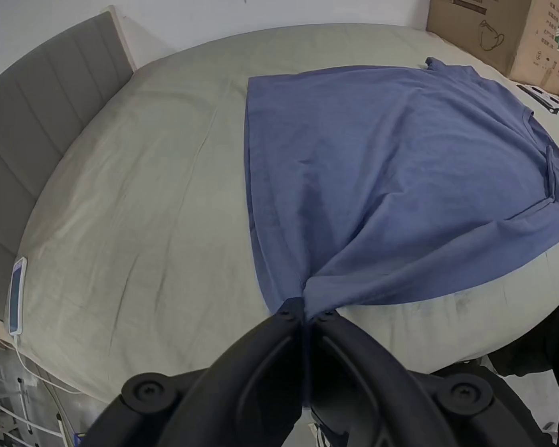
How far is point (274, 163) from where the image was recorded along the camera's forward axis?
26.5 centimetres

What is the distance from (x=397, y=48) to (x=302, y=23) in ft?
1.726

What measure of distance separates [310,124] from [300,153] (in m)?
0.065

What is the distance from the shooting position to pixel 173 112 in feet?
1.303

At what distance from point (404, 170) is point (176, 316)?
28.2cm

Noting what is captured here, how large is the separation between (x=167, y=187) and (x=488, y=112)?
1.844ft

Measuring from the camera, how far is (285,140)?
28.5 cm

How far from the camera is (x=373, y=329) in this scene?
157mm

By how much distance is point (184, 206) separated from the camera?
0.259 m

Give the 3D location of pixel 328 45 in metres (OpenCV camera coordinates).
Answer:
(0.127, -0.518, 0.512)

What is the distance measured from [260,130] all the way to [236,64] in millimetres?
359

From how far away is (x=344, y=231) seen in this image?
198 millimetres

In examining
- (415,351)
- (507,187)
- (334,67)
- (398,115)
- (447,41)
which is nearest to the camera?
(415,351)

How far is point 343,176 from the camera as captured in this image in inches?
9.29

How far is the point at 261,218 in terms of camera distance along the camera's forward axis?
0.748 ft

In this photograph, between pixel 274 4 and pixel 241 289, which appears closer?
pixel 241 289

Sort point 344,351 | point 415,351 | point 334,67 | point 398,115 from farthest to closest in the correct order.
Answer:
point 334,67, point 398,115, point 415,351, point 344,351

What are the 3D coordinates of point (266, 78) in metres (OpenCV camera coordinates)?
(-0.035, -0.298, 0.405)

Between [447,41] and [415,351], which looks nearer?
[415,351]

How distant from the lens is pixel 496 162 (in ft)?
0.684

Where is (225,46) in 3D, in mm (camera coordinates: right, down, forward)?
(-220, -634, 649)

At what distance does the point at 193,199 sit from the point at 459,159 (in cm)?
34.2

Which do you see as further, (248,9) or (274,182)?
(248,9)
